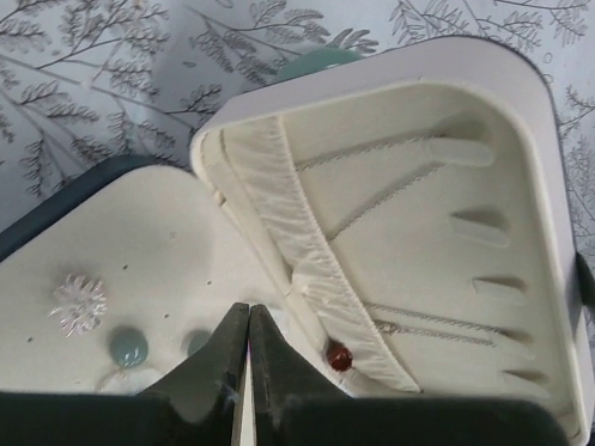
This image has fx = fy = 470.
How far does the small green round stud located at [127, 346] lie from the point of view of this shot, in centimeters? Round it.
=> 17cm.
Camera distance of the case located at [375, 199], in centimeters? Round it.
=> 15cm.
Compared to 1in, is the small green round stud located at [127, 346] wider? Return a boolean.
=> False
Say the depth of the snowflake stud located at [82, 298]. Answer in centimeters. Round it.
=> 16cm.
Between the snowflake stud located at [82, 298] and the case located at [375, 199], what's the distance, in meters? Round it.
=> 0.10m.
